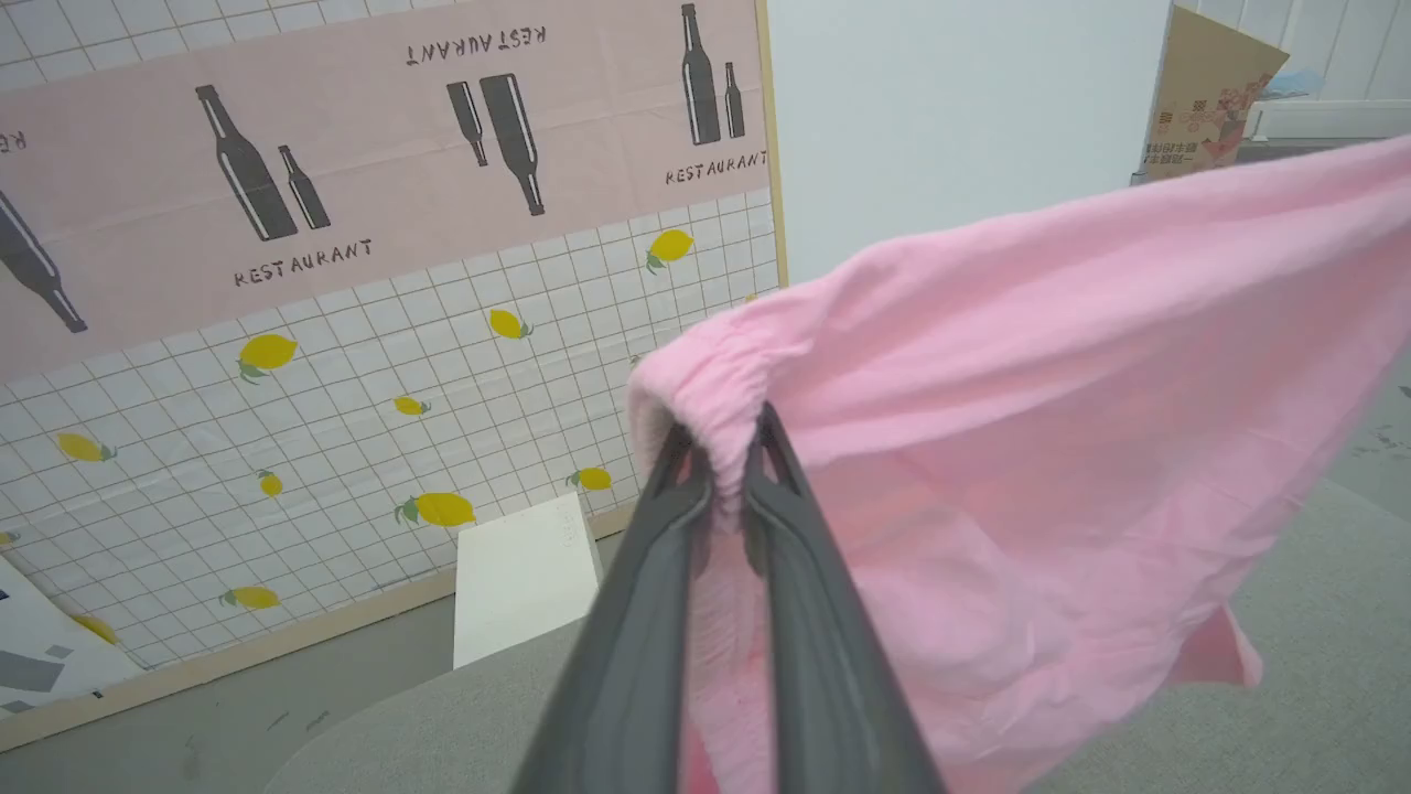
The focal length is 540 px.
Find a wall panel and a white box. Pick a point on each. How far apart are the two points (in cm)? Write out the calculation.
Wall panel: pixel (330, 220), depth ~ 68.4 cm
White box: pixel (525, 589), depth ~ 84.9 cm
Offset across the image ~ 57.5 cm
Depth offset = 84.9 - 68.4 = 16.5 cm
Distance = sqrt(offset across the image**2 + depth offset**2) = sqrt(57.5**2 + 16.5**2) = 59.8 cm
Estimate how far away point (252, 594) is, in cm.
88.0
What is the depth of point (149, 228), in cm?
61.7
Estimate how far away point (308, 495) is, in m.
0.838
